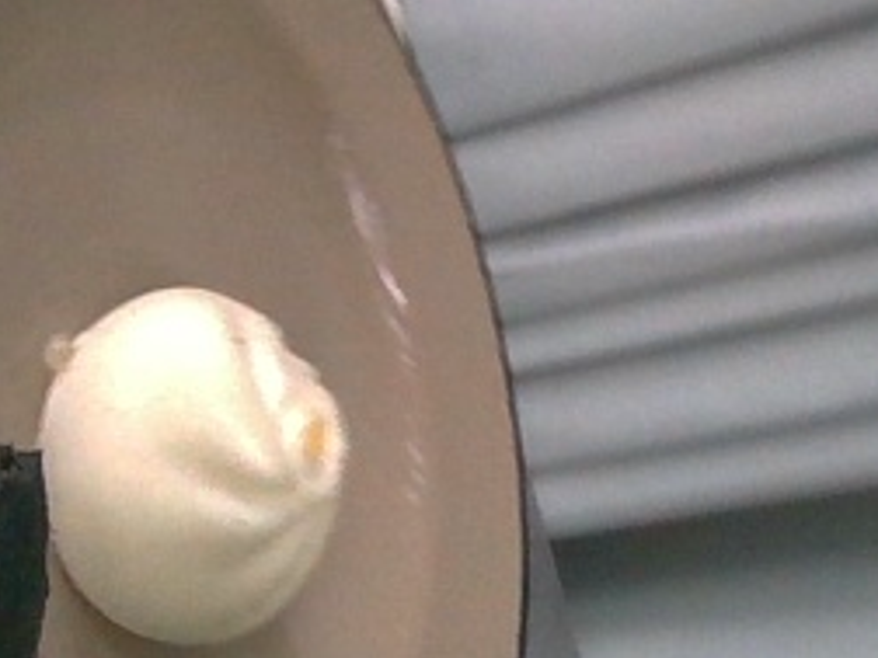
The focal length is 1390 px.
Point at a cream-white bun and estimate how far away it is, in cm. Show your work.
Position in the image: (193, 440)
Edge pixels: (191, 290), (191, 642)
Span in the image = 642 − 290 = 352 px
Physical span ≈ 5.6 cm
Depth = focal length × physical span ÷ span in the image = 1390 × 5.6 ÷ 352 = 22.1 cm
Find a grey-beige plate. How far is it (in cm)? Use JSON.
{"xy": [78, 60], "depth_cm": 24.9}
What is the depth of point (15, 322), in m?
0.22
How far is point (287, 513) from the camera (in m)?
0.22
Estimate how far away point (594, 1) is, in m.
0.46
